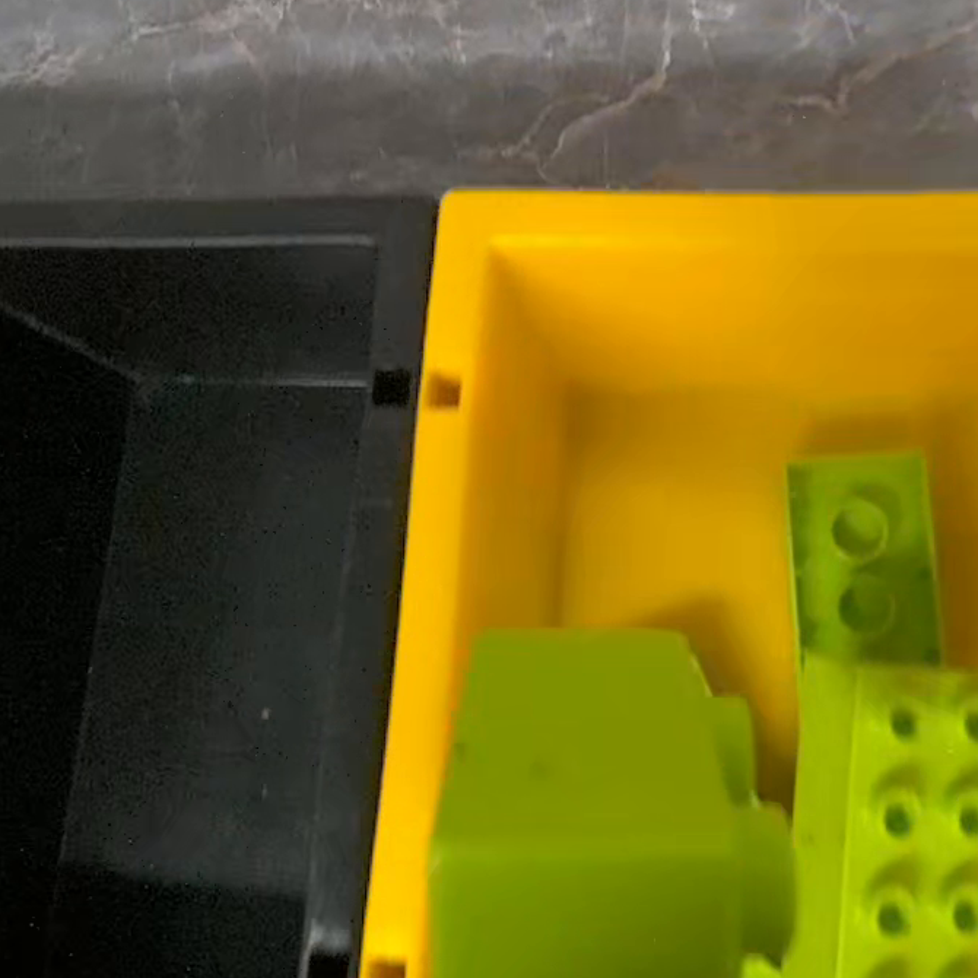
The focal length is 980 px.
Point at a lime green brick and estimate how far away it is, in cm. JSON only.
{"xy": [866, 543], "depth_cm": 21.4}
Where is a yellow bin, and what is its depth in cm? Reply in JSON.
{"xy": [661, 343], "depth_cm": 20.4}
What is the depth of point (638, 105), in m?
0.262
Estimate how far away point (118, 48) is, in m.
0.293
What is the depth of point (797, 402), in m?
0.231
